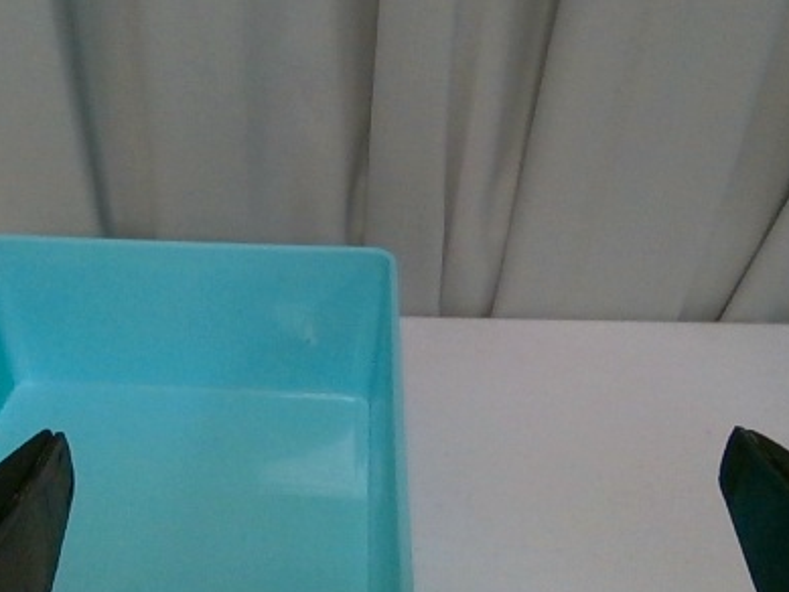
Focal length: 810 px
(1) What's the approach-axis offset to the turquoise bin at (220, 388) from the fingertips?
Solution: 31.2 cm.
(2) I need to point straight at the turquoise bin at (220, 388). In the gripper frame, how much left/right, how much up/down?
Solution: 6.4 cm left / 24.0 cm down.
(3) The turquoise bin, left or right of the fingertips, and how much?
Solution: 6.4 cm left.
